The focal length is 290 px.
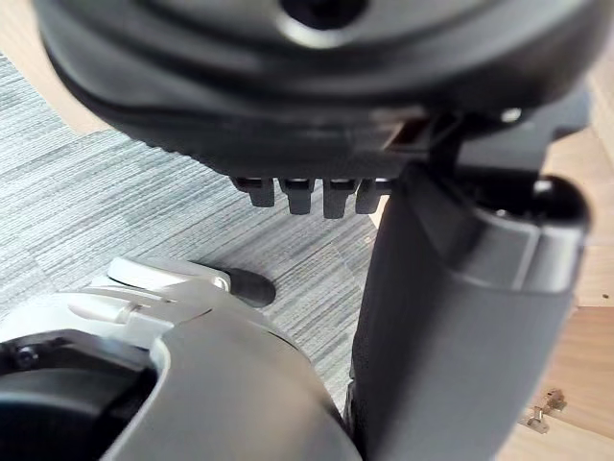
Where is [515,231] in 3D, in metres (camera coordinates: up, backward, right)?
(0.002, -0.040, 0.028)

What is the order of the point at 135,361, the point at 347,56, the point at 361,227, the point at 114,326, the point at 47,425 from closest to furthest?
the point at 347,56
the point at 47,425
the point at 135,361
the point at 114,326
the point at 361,227

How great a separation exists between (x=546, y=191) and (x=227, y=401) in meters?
0.078

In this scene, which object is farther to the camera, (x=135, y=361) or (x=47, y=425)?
(x=135, y=361)

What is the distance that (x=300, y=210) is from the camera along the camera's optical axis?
0.156 metres

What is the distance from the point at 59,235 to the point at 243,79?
0.639 meters

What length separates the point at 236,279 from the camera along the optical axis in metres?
0.553

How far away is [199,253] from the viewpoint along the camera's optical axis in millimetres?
569

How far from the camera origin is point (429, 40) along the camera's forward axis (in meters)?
0.037

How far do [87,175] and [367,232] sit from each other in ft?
1.876

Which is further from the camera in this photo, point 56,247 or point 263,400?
point 56,247

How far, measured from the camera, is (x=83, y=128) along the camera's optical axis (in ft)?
1.492

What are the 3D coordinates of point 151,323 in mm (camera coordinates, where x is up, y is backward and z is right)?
(-30, -112, -66)

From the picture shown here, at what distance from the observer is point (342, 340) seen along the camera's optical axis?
2.126 ft

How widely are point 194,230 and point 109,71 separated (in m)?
0.569

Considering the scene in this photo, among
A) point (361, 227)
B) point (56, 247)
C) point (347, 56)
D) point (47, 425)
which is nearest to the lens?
point (347, 56)

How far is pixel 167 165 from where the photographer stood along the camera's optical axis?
563mm

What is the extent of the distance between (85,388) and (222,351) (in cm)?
3.2

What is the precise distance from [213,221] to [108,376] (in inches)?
21.11

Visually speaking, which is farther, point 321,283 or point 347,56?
point 321,283

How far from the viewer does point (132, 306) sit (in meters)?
0.121

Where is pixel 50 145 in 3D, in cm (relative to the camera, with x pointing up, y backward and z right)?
(17.7, -50.6, -48.0)

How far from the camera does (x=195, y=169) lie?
0.578 metres
